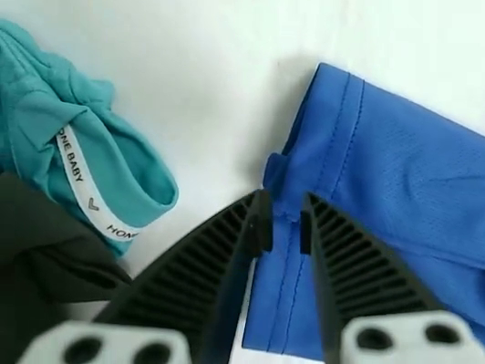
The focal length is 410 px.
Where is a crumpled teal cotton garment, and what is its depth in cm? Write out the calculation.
Pixel: (86, 150)
Endpoints: (35, 186), (109, 82)
Size in the image = √((109 - 35)² + (186 - 82)²) = 128 px
Real size ≈ 4.9 cm
Distance from the camera = focal length · real size / size in the image = 410 · 4.9 / 128 = 15.7 cm
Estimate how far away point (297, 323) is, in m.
0.17
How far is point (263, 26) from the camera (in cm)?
16.2
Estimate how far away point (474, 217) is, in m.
0.15
